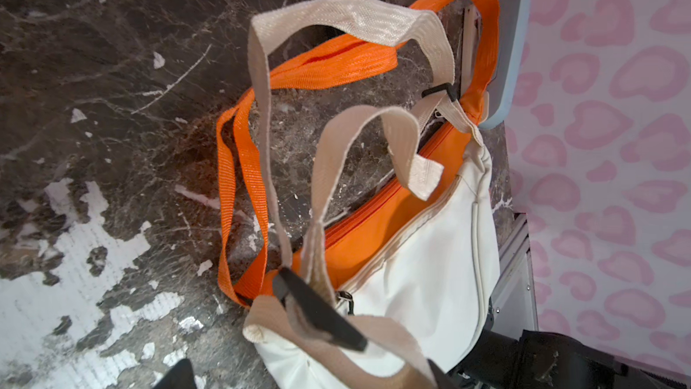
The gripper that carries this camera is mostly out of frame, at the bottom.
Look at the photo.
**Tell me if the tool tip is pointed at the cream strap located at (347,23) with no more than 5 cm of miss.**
nope

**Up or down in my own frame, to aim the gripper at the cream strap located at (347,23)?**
Move the gripper up.

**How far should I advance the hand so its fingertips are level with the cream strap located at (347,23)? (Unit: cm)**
Close to 14.4 cm.

